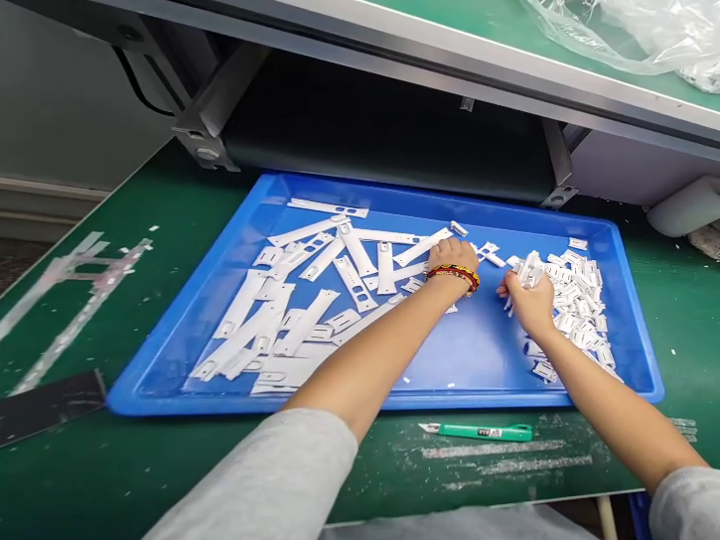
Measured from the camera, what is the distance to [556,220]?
1.661 feet

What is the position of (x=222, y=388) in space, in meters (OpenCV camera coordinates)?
(-0.126, 0.161, 0.451)

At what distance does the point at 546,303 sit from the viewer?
36.6 cm

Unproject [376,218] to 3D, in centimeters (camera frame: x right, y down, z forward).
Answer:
(2.6, -10.8, 54.7)

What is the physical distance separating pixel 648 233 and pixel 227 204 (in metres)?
0.804

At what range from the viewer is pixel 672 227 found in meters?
0.515

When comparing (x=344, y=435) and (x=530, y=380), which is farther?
(x=530, y=380)

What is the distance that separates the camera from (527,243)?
1.691 feet

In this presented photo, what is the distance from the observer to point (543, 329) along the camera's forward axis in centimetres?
35.9

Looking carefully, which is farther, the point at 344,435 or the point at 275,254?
the point at 275,254

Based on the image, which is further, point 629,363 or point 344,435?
point 629,363

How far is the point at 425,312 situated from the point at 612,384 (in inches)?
8.87

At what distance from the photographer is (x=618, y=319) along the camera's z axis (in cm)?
42.9

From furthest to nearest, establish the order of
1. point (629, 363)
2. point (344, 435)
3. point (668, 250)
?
point (668, 250), point (629, 363), point (344, 435)

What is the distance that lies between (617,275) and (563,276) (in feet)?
0.308

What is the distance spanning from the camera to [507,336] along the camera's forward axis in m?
0.450

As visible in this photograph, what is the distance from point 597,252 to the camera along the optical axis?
499mm

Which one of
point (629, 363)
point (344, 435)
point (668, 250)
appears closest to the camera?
point (344, 435)

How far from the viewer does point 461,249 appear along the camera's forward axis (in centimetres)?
46.0

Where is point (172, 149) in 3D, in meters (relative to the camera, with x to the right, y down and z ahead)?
(-0.255, -0.240, 0.607)

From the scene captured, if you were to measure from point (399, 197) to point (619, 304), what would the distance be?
441mm

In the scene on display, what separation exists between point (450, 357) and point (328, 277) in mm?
221

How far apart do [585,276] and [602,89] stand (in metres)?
0.413
